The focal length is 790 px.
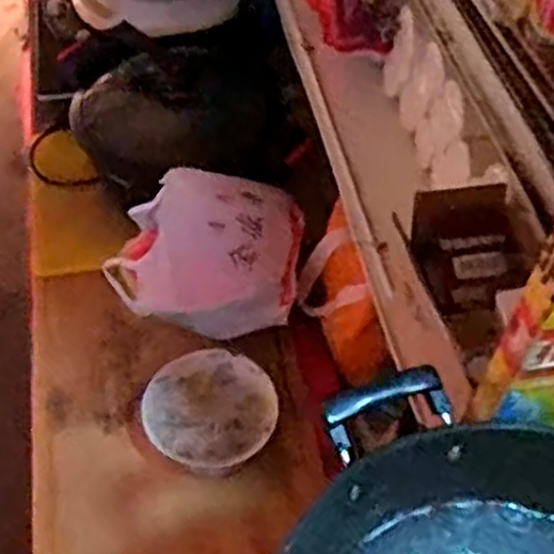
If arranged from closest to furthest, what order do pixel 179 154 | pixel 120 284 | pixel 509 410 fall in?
pixel 509 410 < pixel 120 284 < pixel 179 154

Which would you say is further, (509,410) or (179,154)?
(179,154)

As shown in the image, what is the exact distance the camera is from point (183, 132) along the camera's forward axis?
1480 mm

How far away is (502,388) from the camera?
59.0 cm

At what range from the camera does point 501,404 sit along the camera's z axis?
1.953 ft

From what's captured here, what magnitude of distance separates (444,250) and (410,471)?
0.224 m

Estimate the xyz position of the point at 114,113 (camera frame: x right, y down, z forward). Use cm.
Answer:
(-28.8, -28.7, 139.4)

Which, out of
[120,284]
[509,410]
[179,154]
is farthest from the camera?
[179,154]

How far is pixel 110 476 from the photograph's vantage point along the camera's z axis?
1.051 metres

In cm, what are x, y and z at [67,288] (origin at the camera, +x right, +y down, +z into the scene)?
(-33.2, 1.9, 123.1)

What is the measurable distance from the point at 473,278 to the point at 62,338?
677 millimetres

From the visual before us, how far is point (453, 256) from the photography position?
0.745m

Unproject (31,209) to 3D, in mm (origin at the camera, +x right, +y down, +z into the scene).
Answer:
(-437, -119, 1384)

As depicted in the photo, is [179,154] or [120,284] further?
[179,154]

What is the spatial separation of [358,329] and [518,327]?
22.38 inches

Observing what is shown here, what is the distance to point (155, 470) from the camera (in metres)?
1.048

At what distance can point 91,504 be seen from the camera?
1034 mm

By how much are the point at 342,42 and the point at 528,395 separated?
2.271ft

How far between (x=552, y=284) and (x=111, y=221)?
3.556ft

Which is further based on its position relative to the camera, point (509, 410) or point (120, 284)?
point (120, 284)

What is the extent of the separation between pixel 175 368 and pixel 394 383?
0.545m

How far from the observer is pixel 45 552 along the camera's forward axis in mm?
998

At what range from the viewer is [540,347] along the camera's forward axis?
1.776ft
